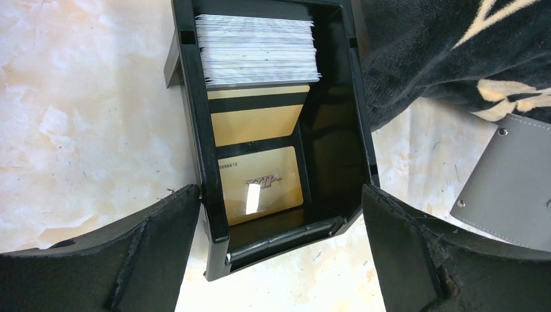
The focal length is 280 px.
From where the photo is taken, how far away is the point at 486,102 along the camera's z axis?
12.13 inches

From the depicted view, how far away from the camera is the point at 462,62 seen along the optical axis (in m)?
0.214

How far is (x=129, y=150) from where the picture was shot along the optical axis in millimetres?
197

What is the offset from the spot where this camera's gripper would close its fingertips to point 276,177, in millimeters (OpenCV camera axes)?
(-3, 0, 96)

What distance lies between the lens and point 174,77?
0.631ft

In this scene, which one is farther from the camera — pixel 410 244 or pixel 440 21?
pixel 440 21

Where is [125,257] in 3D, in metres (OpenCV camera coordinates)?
(-0.044, 0.029, 0.079)

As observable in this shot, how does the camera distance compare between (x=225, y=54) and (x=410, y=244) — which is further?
(x=225, y=54)

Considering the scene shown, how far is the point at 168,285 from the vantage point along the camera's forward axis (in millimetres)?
108

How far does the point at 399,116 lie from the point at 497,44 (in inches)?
5.07

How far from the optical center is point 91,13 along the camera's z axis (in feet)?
0.623

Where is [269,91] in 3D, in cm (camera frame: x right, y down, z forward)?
(-0.7, -4.6, 20.2)

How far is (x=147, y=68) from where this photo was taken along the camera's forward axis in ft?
0.671

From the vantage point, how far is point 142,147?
20.1 cm

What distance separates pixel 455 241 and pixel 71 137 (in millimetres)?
216

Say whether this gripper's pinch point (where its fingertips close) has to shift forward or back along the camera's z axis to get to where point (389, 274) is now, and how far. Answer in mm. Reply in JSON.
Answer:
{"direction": "back", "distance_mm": 38}

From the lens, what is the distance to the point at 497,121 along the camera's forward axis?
13.43 inches

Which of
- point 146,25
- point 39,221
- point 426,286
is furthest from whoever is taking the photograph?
point 146,25

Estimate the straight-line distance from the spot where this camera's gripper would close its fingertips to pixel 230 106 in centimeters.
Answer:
7.8

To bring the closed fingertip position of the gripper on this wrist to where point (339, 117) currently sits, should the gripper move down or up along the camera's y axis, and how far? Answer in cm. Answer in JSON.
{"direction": "up", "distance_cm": 4.8}

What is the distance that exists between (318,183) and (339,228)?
0.142 feet

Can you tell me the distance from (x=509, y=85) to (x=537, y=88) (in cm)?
2.7

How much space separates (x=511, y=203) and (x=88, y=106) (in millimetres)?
339

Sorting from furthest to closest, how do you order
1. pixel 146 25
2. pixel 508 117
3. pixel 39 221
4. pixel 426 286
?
pixel 508 117, pixel 146 25, pixel 39 221, pixel 426 286

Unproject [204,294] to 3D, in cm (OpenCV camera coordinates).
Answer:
(-5.9, 10.7, 21.5)

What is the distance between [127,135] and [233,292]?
0.146m
